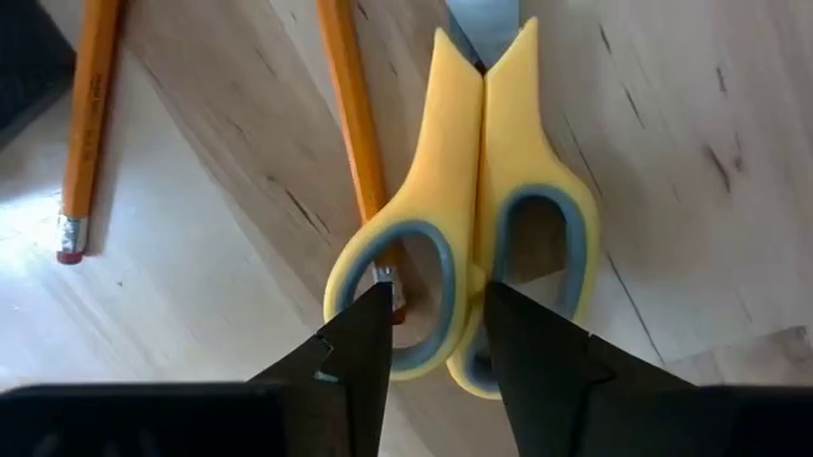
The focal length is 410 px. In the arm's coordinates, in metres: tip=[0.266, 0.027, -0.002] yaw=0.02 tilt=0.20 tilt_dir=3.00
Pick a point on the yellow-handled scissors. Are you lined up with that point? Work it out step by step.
Yellow-handled scissors: pixel (473, 241)
Going straight down, the gripper lands at: (447, 304)
Offset right in the picture: about 0.006 m
Offset up in the picture: about 0.017 m
Picture right, in the arm's axes = (cos(yaw), sin(yaw)) = (cos(0.02), sin(0.02)) = (1.000, 0.020)
Picture up, in the arm's axes = (-sin(yaw), cos(yaw)) = (-0.020, 1.000)
Move = offset right * picture right + offset up * picture up = 0.006 * (1.000, 0.020) + 0.017 * (-0.020, 1.000) = (0.006, 0.017) m
Goal = tip + move = (0.266, 0.027) + (0.006, 0.017) = (0.272, 0.044) m
Length of the move = sqrt(0.006^2 + 0.017^2) = 0.018 m
Lined up (within 0.02 m)? 0.018 < 0.02, so yes
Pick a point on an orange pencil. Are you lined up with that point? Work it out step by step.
Orange pencil: pixel (358, 133)
Going straight down, the gripper lands at: (447, 304)
Offset right in the picture: about -0.025 m
Offset up in the picture: about 0.044 m
Picture right, in the arm's axes = (cos(yaw), sin(yaw)) = (cos(0.02), sin(0.02)) = (1.000, 0.020)
Picture up, in the arm's axes = (-sin(yaw), cos(yaw)) = (-0.020, 1.000)
Move = offset right * picture right + offset up * picture up = -0.025 * (1.000, 0.020) + 0.044 * (-0.020, 1.000) = (-0.026, 0.043) m
Goal = tip + move = (0.266, 0.027) + (-0.026, 0.043) = (0.240, 0.070) m
Length of the move = sqrt((-0.026)^2 + 0.043^2) = 0.050 m
Lined up (within 0.02 m)? 0.050 >= 0.02, so no
